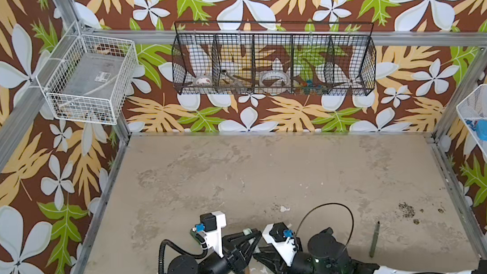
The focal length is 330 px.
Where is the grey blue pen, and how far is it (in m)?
(372, 248), 0.942 m
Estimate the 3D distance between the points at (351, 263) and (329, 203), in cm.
12.7
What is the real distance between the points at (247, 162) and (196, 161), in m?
0.18
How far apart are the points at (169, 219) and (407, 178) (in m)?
0.79
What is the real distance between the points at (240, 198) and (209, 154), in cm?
21.6
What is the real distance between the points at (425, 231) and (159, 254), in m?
0.77
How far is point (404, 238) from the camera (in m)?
0.96
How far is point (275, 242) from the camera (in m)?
0.68
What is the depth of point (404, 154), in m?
1.17
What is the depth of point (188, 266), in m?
0.61
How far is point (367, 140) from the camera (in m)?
1.21
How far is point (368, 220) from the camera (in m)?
1.00
